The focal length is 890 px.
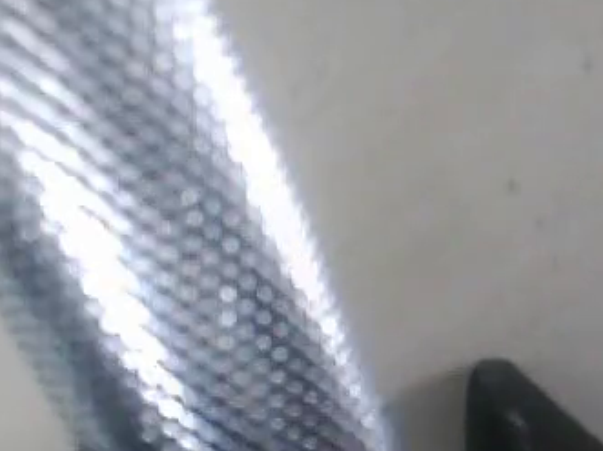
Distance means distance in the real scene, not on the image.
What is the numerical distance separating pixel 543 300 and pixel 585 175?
0.017m

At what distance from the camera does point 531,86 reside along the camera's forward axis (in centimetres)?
9.6

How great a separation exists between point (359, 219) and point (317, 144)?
0.034ft

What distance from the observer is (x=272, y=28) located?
0.103 meters

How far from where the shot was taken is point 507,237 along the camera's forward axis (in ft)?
0.340

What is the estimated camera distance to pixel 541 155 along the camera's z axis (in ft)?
0.322

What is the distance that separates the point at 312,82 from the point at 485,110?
2.0cm

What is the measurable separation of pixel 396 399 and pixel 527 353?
19 mm

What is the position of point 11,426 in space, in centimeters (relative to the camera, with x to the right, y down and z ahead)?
(-4.4, 3.1, 13.9)

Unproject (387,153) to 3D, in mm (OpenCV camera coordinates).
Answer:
(10, -8, 104)

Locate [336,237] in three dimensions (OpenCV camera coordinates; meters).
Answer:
(0.004, 0.001, 0.111)

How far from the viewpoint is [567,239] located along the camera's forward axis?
0.333 feet

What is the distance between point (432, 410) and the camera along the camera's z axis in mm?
117

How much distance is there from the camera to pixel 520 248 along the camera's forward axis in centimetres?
10.4

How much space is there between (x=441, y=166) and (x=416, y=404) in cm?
3.4

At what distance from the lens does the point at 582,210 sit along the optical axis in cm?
9.9

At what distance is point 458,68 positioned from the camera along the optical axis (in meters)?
0.097
